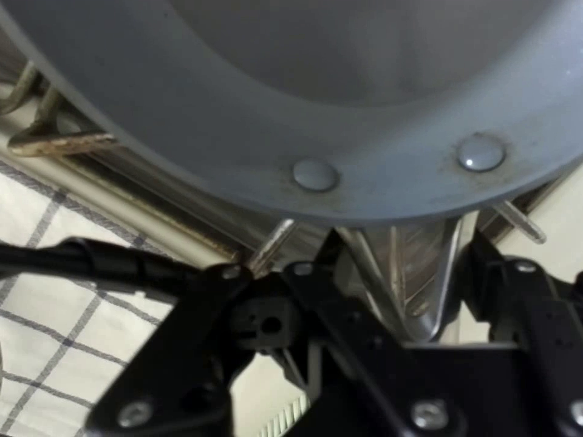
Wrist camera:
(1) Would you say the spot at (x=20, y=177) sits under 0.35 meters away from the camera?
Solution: yes
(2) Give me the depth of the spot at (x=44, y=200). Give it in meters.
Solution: 0.204 meters
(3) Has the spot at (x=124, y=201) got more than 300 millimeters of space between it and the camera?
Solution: no
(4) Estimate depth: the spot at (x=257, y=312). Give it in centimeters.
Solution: 11.4 centimeters
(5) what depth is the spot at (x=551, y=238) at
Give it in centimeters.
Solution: 23.3 centimeters
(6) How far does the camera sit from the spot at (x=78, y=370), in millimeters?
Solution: 255 millimeters
